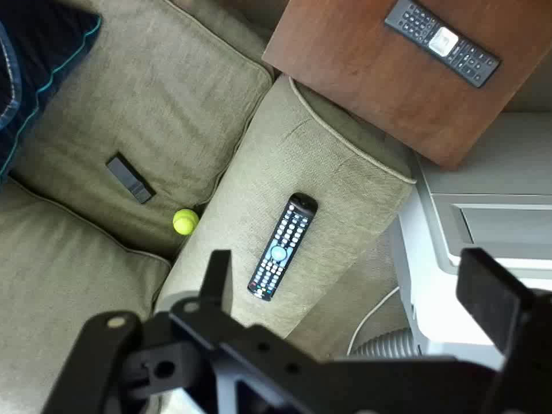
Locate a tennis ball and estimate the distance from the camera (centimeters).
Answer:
(185, 221), 99.5 centimeters

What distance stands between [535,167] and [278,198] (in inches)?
19.03

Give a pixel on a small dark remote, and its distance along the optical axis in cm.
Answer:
[130,178], 98.3 cm

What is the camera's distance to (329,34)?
2.257 ft

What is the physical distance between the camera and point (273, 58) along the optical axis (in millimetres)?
719

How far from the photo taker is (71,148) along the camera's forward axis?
98.8 cm

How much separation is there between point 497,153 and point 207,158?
0.61 metres

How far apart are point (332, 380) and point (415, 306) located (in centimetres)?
62.5

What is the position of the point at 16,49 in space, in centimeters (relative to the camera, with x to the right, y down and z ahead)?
(-47.4, -28.8, 76.5)

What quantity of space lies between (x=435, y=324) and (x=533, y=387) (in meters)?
0.56

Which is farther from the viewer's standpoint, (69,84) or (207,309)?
(69,84)

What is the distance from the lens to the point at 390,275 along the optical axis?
60.08 inches

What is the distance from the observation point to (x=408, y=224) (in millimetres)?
788

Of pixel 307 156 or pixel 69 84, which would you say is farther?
pixel 69 84

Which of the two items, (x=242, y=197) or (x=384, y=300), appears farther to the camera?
(x=384, y=300)

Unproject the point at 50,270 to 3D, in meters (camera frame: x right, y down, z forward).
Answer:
(-0.467, 0.132, 0.862)

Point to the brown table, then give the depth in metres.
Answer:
(357, 57), 0.699 metres

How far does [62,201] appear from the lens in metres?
1.05

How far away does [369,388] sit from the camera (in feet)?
0.25

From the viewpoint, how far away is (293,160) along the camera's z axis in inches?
26.97
